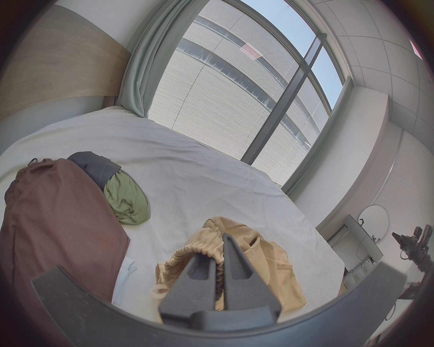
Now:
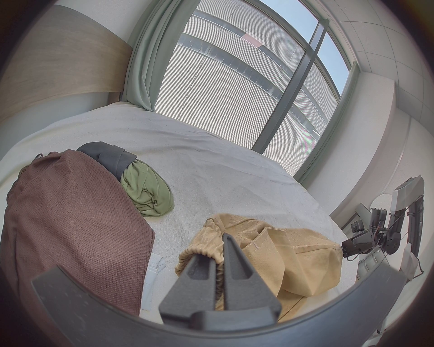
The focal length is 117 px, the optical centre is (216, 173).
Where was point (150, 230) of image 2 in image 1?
[125, 237]
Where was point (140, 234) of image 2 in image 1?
[117, 239]
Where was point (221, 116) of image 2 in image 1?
[212, 126]
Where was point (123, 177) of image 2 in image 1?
[105, 187]
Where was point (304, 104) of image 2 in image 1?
[297, 116]
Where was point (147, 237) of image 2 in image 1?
[122, 243]
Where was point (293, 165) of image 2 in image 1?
[283, 176]
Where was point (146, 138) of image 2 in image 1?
[133, 147]
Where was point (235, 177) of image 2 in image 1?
[216, 190]
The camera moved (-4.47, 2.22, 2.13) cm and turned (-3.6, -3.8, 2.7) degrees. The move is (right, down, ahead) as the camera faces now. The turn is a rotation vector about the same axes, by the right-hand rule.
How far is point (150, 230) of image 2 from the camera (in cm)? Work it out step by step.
Same point in image 1: (125, 237)
Lens distortion: too large to triangulate
Depth by eye ≈ 17.0 cm
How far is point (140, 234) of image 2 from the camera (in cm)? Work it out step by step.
Same point in image 1: (117, 239)
Lens distortion: too large to triangulate
Depth by eye ≈ 15.2 cm
